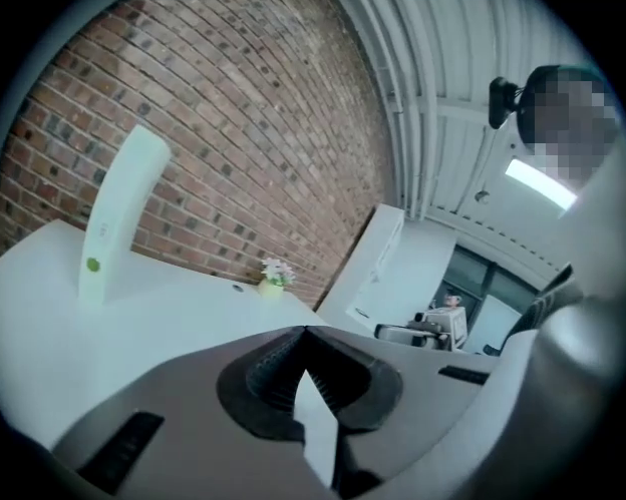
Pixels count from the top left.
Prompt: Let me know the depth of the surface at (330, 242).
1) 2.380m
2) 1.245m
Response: 2)

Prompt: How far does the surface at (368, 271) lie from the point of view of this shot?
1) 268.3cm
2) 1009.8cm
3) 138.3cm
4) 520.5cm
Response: 3)

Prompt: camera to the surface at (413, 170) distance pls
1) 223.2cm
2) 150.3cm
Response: 2)

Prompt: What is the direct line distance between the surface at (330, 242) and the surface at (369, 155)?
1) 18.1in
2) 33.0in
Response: 2)

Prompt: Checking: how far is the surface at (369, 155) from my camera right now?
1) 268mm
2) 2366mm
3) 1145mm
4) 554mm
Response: 3)

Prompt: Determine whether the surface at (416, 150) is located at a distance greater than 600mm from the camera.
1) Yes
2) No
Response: 1)

